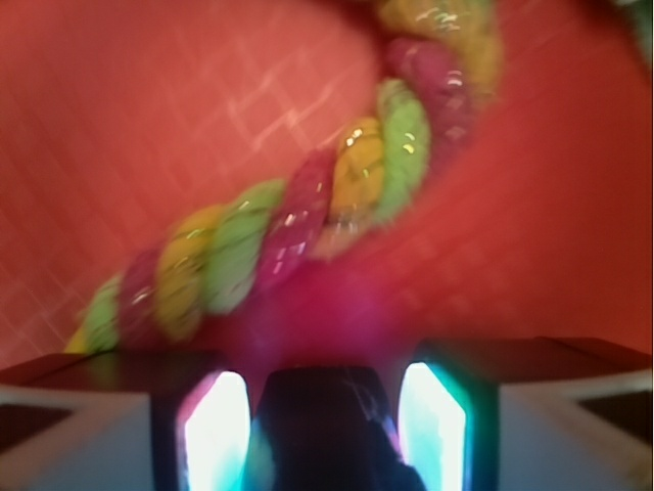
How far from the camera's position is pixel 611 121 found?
75mm

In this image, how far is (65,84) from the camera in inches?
2.54

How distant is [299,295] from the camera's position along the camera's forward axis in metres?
0.075

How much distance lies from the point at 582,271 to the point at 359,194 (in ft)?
0.210

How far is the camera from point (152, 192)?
0.069 m

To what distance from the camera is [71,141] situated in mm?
66

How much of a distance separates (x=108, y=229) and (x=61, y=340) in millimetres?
28

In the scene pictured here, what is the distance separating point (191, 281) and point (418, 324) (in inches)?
2.03

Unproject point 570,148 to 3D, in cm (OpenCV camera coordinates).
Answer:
(6.2, -2.4, 7.6)

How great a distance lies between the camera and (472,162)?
74mm

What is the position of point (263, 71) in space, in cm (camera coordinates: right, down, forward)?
(-1.0, -3.7, 6.8)

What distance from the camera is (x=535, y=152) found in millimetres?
75

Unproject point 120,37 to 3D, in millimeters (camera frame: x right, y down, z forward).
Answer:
(-39, -43, 64)

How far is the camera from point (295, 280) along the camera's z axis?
2.92 inches

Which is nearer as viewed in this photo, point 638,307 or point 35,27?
point 35,27

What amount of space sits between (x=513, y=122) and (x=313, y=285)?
0.191 feet

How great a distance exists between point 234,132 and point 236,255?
26 mm

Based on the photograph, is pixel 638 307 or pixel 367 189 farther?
pixel 638 307

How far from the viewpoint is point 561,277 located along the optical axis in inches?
3.17
